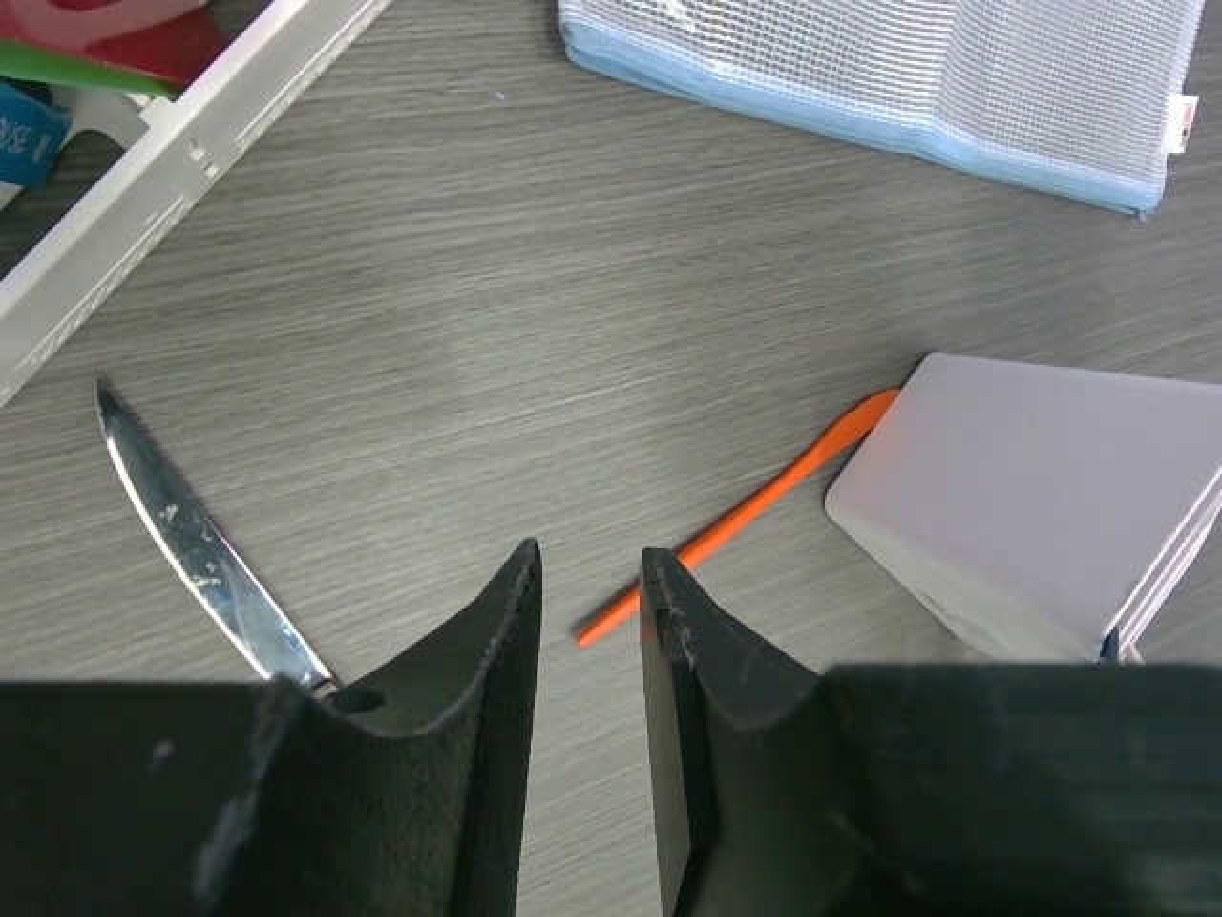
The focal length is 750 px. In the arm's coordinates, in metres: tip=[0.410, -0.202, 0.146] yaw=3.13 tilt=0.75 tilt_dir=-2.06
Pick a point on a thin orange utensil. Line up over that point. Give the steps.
Thin orange utensil: at (863, 419)
Where the gripper would land: (456, 440)
Gap right in the image: about 0.180 m
Gap up in the image: about -0.004 m
Image right, in the arm's axes = (cos(yaw), sin(yaw)) = (cos(3.13), sin(3.13)) = (-1.000, 0.012)
Image up, in the arm's axes = (-sin(yaw), cos(yaw)) = (-0.012, -1.000)
Move = gap right * image right + gap up * image up = 0.180 * (-1.000, 0.012) + (-0.004) * (-0.012, -1.000) = (-0.180, 0.006) m
Goal = tip + move = (0.410, -0.202) + (-0.180, 0.006) = (0.230, -0.196) m
Length of the move = sqrt((-0.180)^2 + 0.006^2) = 0.180 m
Lined up before the move (within 0.02 m)? 0.180 >= 0.02, so no
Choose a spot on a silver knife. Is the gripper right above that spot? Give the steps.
Silver knife: at (201, 554)
Where the gripper would land: (456, 440)
Gap right in the image: about -0.084 m
Gap up in the image: about -0.030 m
Image right, in the arm's axes = (cos(yaw), sin(yaw)) = (cos(3.13), sin(3.13)) = (-1.000, 0.012)
Image up, in the arm's axes = (-sin(yaw), cos(yaw)) = (-0.012, -1.000)
Move = gap right * image right + gap up * image up = -0.084 * (-1.000, 0.012) + (-0.030) * (-0.012, -1.000) = (0.084, 0.029) m
Goal = tip + move = (0.410, -0.202) + (0.084, 0.029) = (0.494, -0.173) m
Length of the move = sqrt(0.084^2 + 0.029^2) = 0.089 m
Lined up (within 0.02 m)? 0.089 >= 0.02, so no
